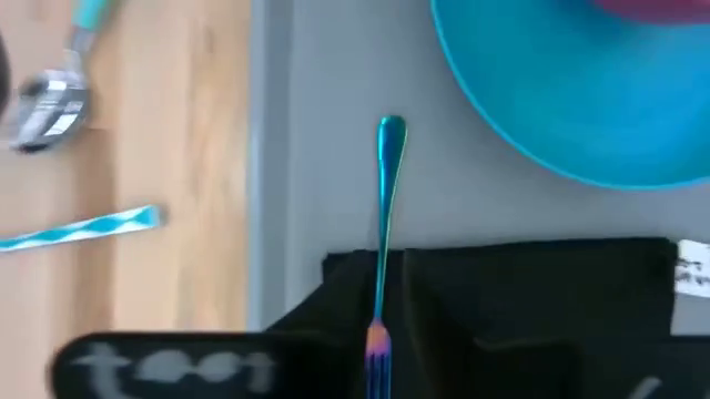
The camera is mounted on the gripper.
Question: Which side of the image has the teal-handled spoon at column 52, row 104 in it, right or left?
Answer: Left

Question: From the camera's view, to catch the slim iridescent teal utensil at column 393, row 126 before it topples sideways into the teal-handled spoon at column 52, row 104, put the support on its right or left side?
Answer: Left

